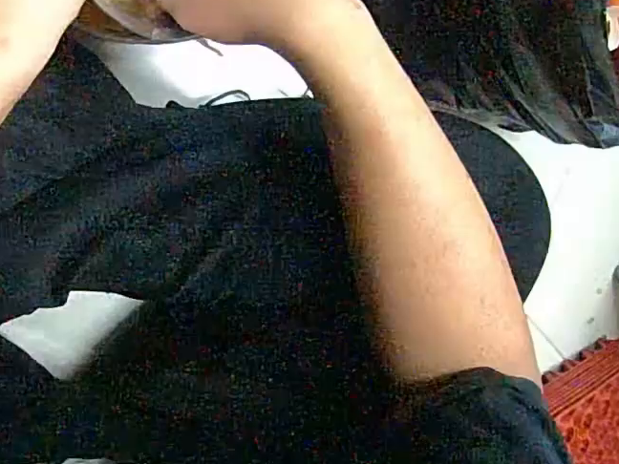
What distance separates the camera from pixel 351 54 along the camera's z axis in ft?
1.050

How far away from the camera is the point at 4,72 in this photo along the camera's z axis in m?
0.230

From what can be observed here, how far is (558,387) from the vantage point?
0.824 m

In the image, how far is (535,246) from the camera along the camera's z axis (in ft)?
1.530

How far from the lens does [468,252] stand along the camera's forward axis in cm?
34.8

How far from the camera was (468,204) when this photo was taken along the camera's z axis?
13.97 inches

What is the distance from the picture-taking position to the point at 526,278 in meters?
0.460
